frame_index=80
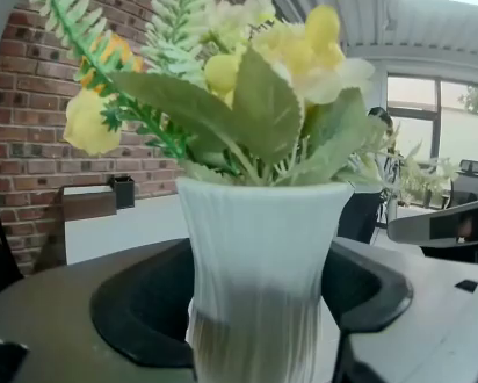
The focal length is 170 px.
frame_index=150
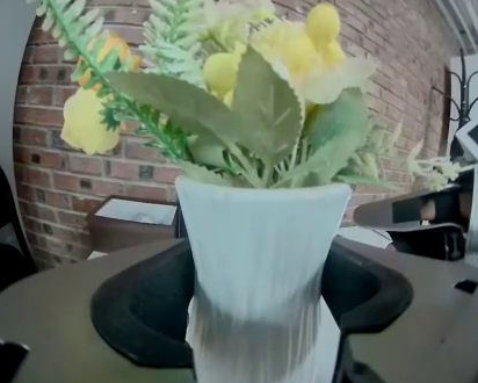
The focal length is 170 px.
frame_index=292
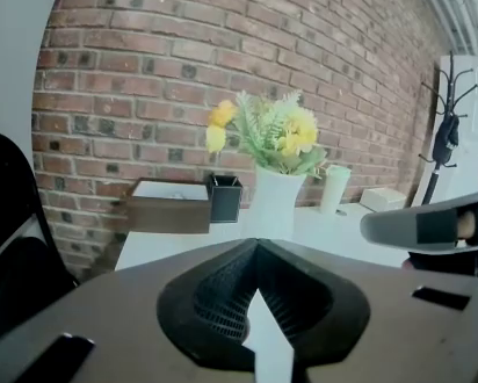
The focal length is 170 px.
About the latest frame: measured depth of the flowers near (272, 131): 0.207 m
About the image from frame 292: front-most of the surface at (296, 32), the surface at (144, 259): The surface at (144, 259)
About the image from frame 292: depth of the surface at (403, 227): 0.084 m
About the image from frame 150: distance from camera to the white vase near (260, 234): 0.052 m
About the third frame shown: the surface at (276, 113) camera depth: 0.195 m
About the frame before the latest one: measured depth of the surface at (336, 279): 0.066 m
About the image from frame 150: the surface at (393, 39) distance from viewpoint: 0.434 m
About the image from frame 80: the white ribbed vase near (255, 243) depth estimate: 0.055 m
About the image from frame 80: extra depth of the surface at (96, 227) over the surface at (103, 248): 0.080 m
